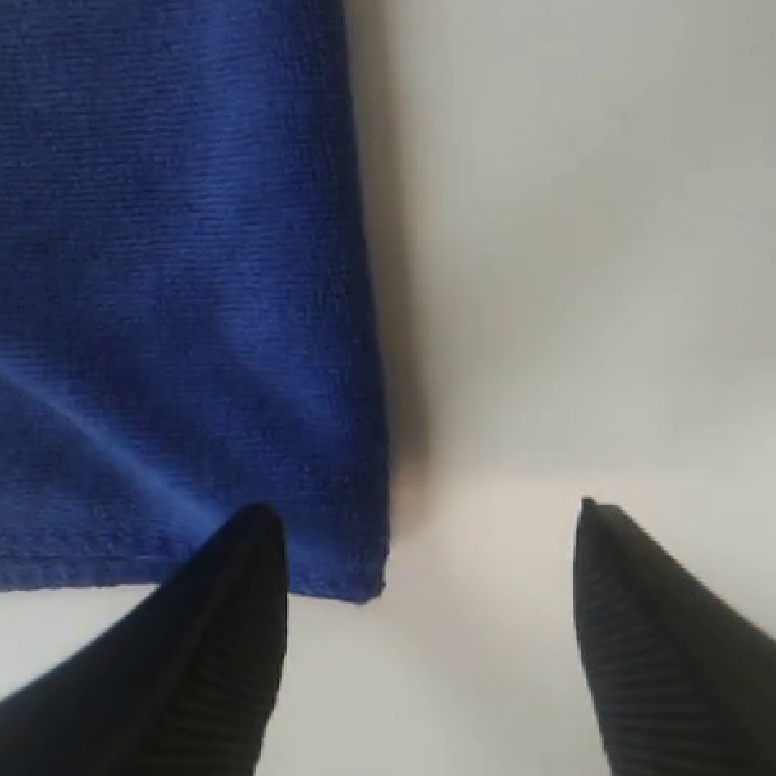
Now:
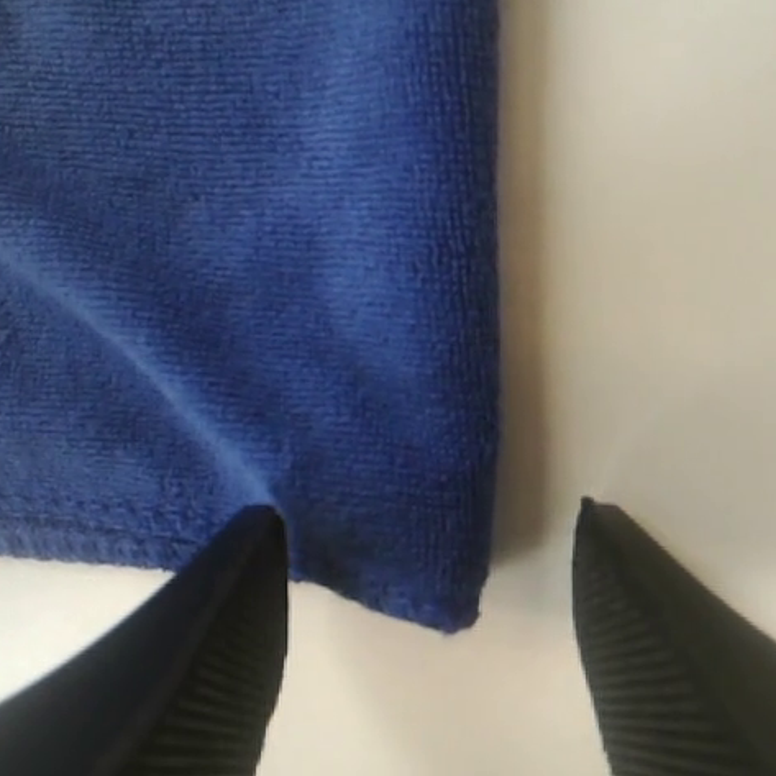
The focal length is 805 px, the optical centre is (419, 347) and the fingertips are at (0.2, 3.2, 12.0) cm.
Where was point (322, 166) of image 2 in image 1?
[212, 225]
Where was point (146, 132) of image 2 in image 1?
[43, 201]
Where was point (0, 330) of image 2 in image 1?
out of view
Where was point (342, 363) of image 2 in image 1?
[248, 391]
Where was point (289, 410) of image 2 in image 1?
[206, 437]
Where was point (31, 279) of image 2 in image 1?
out of view
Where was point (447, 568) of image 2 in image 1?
[356, 552]
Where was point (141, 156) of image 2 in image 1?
[40, 223]
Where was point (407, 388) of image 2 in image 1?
[307, 407]
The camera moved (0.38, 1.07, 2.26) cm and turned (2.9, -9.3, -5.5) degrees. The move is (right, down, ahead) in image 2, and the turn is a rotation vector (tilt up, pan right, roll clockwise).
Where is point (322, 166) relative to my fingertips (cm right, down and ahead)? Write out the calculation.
Match in image 1: (212, 225)
Lens distortion: small
Corrected for the turn = (212, 225) rotated by (-2.9, 9.3, 5.5) degrees = (358, 257)
Disparity in y = 257 − 166 = 91 px
Pixels from centre = 257 − 347 = -90 px
Depth = (focal length × move down − pixels from centre × move ahead) / disparity = (805 × 1.07 − (-90) × 2.26) / 91 = (861.35 − (-203.4)) / 91 = 1064.75 / 91 = 11.7 cm
Right of the camera = (x − centre x) × depth / focal length = (322 − 419) × 11.7 / 805 = -1.4 cm
Down from the camera = (y − centre y) × depth / focal length = (166 − 347) × 11.7 / 805 = -2.6 cm
From the fingertips = (right, down, depth) − fingertips = (-1.4, -2.6, 11.7) − (0.2, 3.2, 12.0) = (-1.6, -5.8, -0.3) cm
Between the fingers? no
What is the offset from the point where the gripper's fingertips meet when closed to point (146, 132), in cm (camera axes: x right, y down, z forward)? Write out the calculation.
Match in image 1: (43, 201)
Lens distortion: small
Corrected for the turn = (43, 201) rotated by (-2.9, 9.3, 5.5) degrees = (207, 223)
Disparity in y = 223 − 132 = 91 px
Pixels from centre = 223 − 347 = -124 px
Depth = (focal length × move down − pixels from centre × move ahead) / disparity = (805 × 1.07 − (-124) × 2.26) / 91 = (861.35 − (-280.24)) / 91 = 1141.59 / 91 = 12.5 cm
Right of the camera = (x − centre x) × depth / focal length = (146 − 419) × 12.5 / 805 = -4.2 cm
Down from the camera = (y − centre y) × depth / focal length = (132 − 347) × 12.5 / 805 = -3.3 cm
From the fingertips = (right, down, depth) − fingertips = (-4.2, -3.3, 12.5) − (0.2, 3.2, 12.0) = (-4.4, -6.5, 0.5) cm
Between the fingers? no
